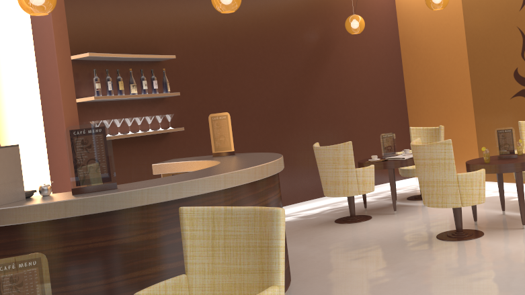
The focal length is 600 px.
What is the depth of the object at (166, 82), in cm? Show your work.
Endpoints: (164, 68), (166, 93)
True size ≈ 29.4 cm
Size in the image = sqrt((166 - 164)^2 + (93 - 68)^2) = 25 px
Depth = focal length * true size / size in the image = 600 * 29.4 / 25 = 705.6 cm
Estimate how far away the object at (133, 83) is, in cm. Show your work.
Endpoints: (131, 69), (132, 95)
True size ≈ 29.3 cm
Size in the image = sqrt((132 - 131)^2 + (95 - 69)^2) = 26 px
Depth = focal length * true size / size in the image = 600 * 29.3 / 26 = 676.2 cm
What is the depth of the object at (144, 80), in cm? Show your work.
Endpoints: (142, 70), (145, 94)
True size ≈ 28.1 cm
Size in the image = sqrt((145 - 142)^2 + (94 - 70)^2) = 24 px
Depth = focal length * true size / size in the image = 600 * 28.1 / 24 = 702.5 cm
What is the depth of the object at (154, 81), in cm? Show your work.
Endpoints: (152, 69), (154, 93)
True size ≈ 28.6 cm
Size in the image = sqrt((154 - 152)^2 + (93 - 69)^2) = 24 px
Depth = focal length * true size / size in the image = 600 * 28.6 / 24 = 715.0 cm
